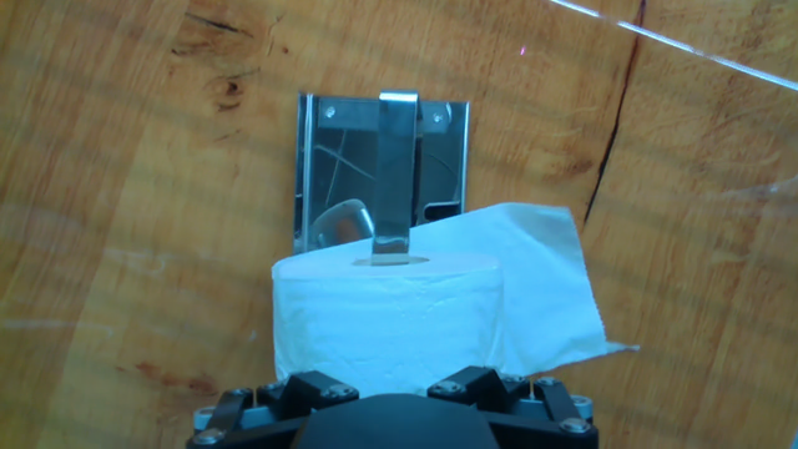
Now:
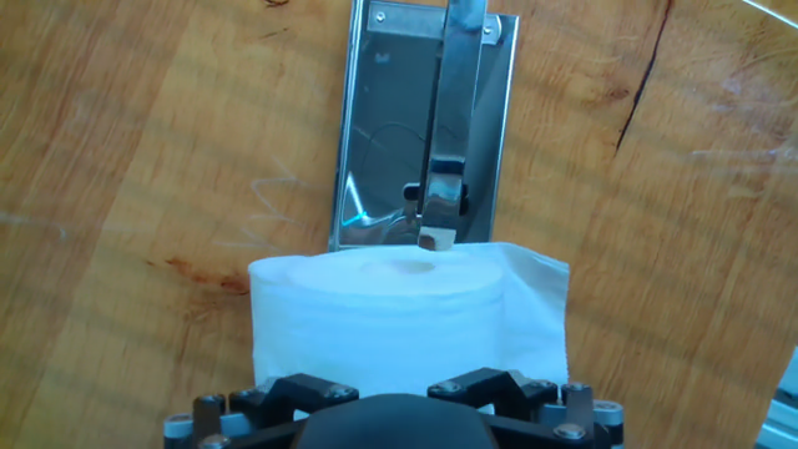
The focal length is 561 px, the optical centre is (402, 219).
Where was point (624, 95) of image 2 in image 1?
[587, 167]
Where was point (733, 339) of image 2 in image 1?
[729, 414]
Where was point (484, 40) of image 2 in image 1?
[432, 128]
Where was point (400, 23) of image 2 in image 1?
[350, 117]
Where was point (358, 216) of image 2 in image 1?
hidden
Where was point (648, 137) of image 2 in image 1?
[618, 208]
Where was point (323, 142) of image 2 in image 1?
[282, 238]
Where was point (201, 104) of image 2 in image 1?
[160, 210]
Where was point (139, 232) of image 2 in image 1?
[107, 340]
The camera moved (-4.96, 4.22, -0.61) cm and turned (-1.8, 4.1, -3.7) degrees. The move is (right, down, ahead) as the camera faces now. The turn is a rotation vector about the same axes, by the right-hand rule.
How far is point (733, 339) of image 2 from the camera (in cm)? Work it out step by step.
Same point in image 1: (729, 414)
Lens distortion: small
Corrected for the turn = (729, 414) rotated by (1.8, -4.1, 3.7) degrees = (662, 406)
Disparity in x = 662 - 733 = -71 px
Pixels from centre = 662 - 402 = 260 px
Depth = (focal length · move right - pixels from centre · move ahead) / disparity = (561 · (-4.96) - 260 · (-0.61)) / (-71) = (-2782.56 - (-158.6)) / (-71) = -2623.96 / (-71) = 37.0 cm
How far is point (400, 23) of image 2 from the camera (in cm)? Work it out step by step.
Same point in image 1: (350, 117)
Lens distortion: small
Corrected for the turn = (350, 117) rotated by (1.8, -4.1, 3.7) degrees = (316, 93)
Disparity in x = 316 - 400 = -84 px
Pixels from centre = 316 - 402 = -86 px
Depth = (focal length · move right - pixels from centre · move ahead) / disparity = (561 · (-4.96) - (-86) · (-0.61)) / (-84) = (-2782.56 - 52.46) / (-84) = -2835.02 / (-84) = 33.8 cm
